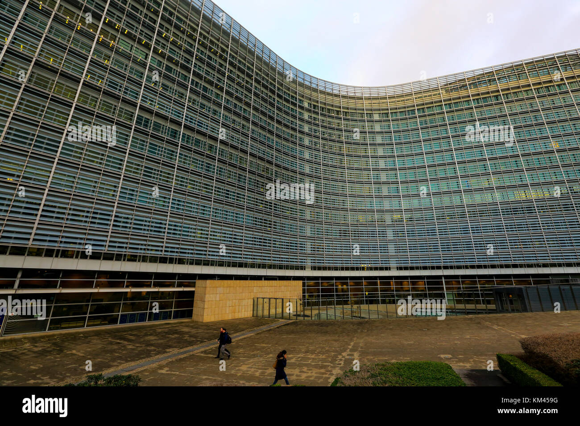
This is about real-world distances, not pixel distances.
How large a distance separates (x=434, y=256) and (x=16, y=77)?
4637 centimetres

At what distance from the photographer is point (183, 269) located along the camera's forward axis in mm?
23375

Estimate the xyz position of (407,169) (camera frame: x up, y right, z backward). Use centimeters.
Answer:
(712, 1917, -4097)

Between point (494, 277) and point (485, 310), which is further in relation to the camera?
point (494, 277)

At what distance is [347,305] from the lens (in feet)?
115

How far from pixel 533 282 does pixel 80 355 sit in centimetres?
4640

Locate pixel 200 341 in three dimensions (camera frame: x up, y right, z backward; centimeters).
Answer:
(-798, -557, -1558)

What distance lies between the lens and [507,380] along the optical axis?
26.9 ft

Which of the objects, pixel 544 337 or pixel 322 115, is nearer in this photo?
pixel 544 337

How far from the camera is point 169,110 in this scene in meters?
25.2

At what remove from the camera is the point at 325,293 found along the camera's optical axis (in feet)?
116

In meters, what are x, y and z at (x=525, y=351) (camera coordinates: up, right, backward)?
(-4.64, 7.86, -8.36)

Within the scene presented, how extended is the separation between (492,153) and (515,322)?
28.9m

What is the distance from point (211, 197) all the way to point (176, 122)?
27.2 feet

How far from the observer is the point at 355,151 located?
1670 inches

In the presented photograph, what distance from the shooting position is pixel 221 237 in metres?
26.9

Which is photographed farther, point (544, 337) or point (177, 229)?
point (177, 229)

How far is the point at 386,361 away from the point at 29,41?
3010 cm

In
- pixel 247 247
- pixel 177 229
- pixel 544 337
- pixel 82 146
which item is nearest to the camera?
pixel 544 337

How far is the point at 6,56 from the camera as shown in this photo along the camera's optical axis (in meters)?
16.9

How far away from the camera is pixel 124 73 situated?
73.6 feet

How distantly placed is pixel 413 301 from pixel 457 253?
9574 millimetres

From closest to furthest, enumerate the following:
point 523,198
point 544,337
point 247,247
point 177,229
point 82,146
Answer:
point 544,337, point 82,146, point 177,229, point 247,247, point 523,198
